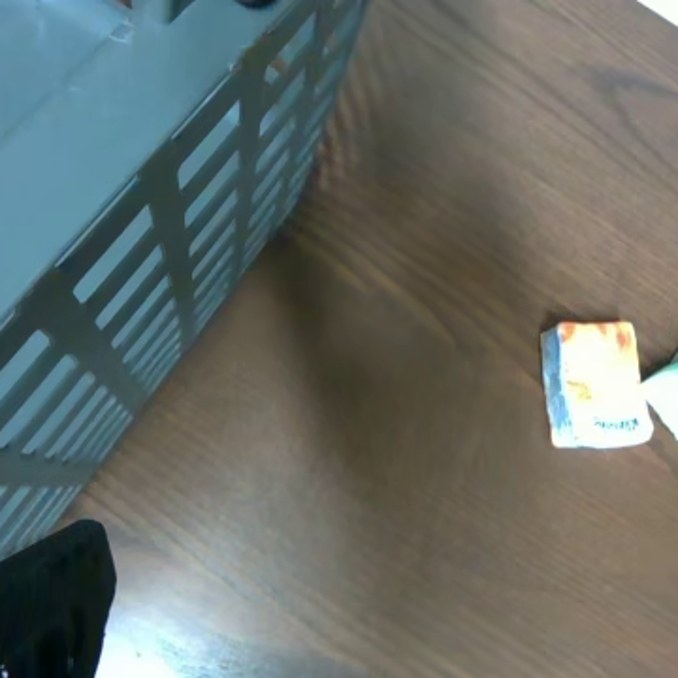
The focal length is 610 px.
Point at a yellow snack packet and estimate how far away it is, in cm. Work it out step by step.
Pixel: (590, 349)
Edges: (586, 325), (604, 448)
Size in pixels = √((604 - 586)² + (448 - 325)²) = 124 px
Real size ≈ 7.4 cm
Depth = focal length · real size / size in pixels = 610 · 7.4 / 124 = 36.4 cm
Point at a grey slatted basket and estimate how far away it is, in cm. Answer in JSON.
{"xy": [32, 373], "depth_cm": 14.3}
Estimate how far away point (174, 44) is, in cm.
9.1
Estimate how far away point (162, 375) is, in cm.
30.8
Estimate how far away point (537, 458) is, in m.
0.374
